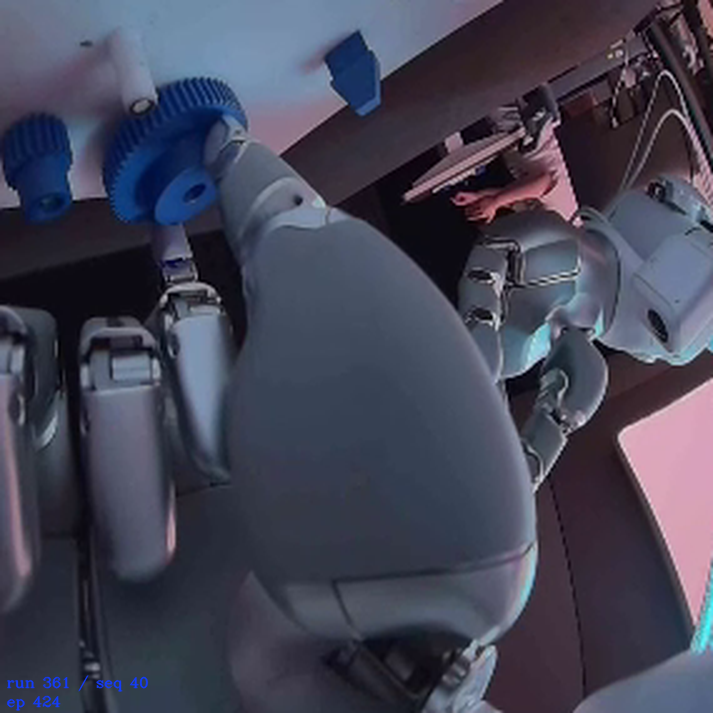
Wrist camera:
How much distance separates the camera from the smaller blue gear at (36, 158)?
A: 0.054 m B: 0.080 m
A
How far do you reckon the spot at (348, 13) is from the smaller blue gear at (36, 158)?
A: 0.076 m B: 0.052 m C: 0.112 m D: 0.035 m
C
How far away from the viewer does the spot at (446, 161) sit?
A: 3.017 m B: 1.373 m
B
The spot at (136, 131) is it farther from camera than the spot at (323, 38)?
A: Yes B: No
B
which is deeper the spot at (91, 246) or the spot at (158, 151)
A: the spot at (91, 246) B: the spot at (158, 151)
A
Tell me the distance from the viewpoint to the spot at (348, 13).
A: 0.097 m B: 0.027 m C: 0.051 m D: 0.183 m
A
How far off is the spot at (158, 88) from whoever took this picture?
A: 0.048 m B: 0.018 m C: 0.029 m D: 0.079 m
D
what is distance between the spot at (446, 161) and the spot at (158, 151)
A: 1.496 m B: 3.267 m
A
